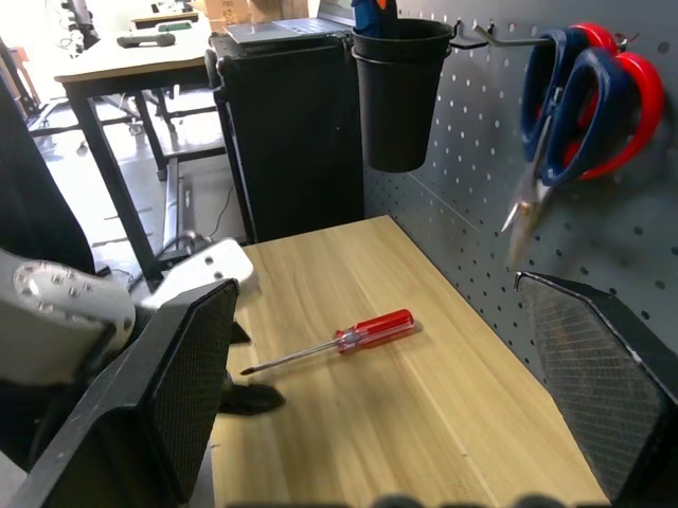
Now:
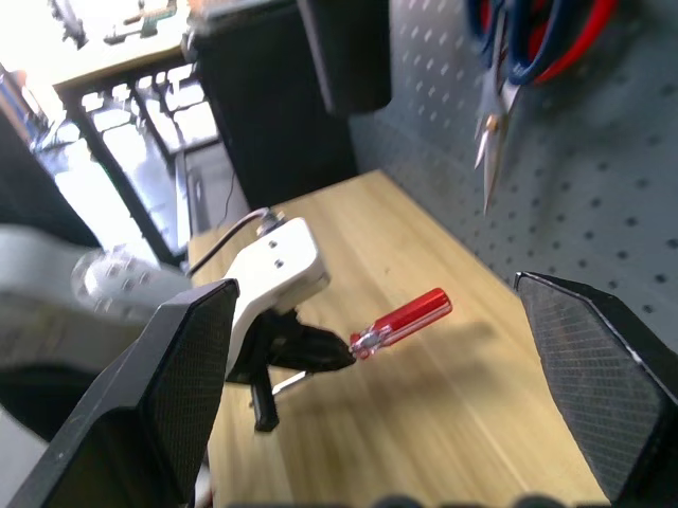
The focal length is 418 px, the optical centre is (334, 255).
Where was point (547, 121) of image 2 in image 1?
[575, 211]
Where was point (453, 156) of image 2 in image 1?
[472, 220]
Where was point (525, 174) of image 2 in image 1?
[546, 252]
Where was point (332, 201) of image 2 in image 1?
[342, 240]
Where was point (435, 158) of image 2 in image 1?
[453, 217]
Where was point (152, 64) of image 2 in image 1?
[163, 71]
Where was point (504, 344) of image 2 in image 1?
[509, 407]
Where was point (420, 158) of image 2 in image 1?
[435, 213]
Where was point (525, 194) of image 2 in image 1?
[543, 269]
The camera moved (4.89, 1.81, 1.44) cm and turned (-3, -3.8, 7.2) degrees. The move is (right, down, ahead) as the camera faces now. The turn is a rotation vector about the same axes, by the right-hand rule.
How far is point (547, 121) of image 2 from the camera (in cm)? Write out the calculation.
Match in image 1: (575, 211)
Lens distortion: small
Corrected for the turn = (575, 211) rotated by (3, 3.8, -7.2) degrees = (606, 153)
Parallax in x = 606 - 547 = 59 px
Pixels from centre = 606 - 334 = 272 px
Depth = (focal length × move right - pixels from centre × move ahead) / parallax = (418 × 4.89 - 272 × 1.44) / 59 = (2044.02 - 391.68) / 59 = 1652.34 / 59 = 28.0 cm
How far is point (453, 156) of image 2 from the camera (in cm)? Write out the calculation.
Match in image 1: (472, 220)
Lens distortion: small
Corrected for the turn = (472, 220) rotated by (3, 3.8, -7.2) degrees = (497, 177)
Parallax in x = 497 - 453 = 44 px
Pixels from centre = 497 - 334 = 163 px
Depth = (focal length × move right - pixels from centre × move ahead) / parallax = (418 × 4.89 - 163 × 1.44) / 44 = (2044.02 - 234.72) / 44 = 1809.3 / 44 = 41.1 cm
